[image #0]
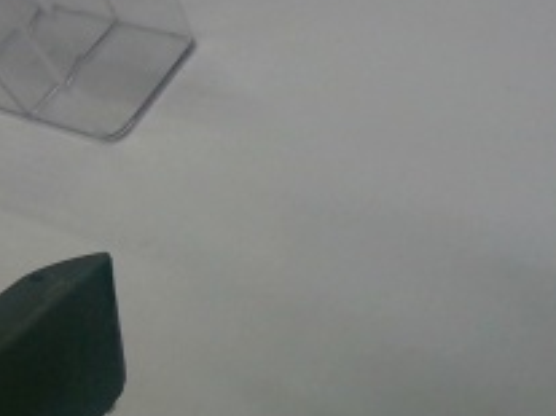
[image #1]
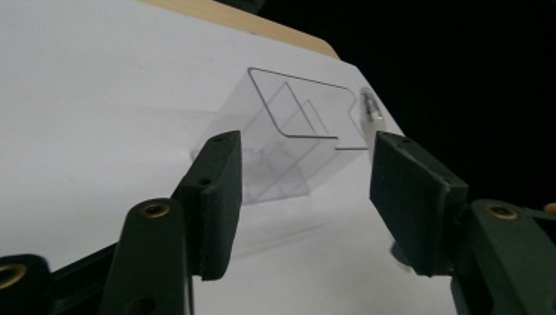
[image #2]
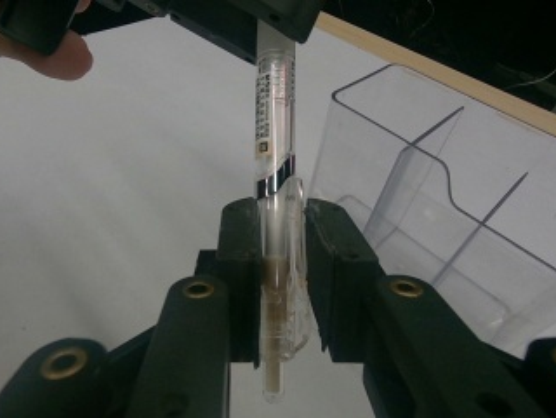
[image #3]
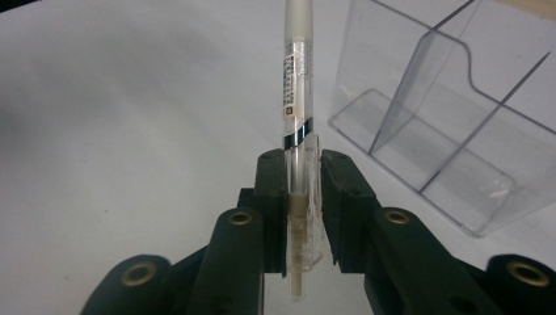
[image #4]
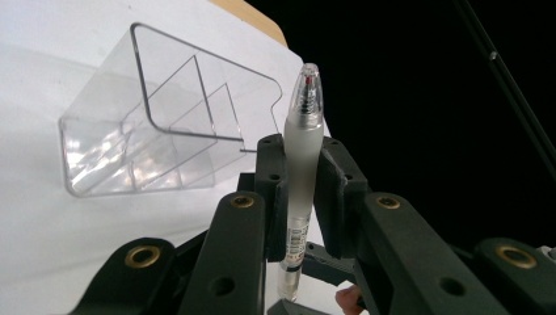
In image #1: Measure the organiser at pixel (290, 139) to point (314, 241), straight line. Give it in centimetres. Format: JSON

{"estimate_cm": 14.3}

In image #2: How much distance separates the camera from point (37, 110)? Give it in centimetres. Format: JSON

{"estimate_cm": 30.5}

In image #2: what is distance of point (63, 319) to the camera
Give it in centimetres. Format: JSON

{"estimate_cm": 19.1}

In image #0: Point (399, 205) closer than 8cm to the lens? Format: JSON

{"estimate": false}

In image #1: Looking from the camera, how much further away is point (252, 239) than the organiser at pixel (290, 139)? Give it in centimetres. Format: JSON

{"estimate_cm": 6.4}

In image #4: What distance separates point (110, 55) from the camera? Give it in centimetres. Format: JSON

{"estimate_cm": 15.0}

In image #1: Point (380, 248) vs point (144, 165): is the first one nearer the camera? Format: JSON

{"estimate": false}

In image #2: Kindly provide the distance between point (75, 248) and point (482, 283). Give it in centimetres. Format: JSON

{"estimate_cm": 21.7}

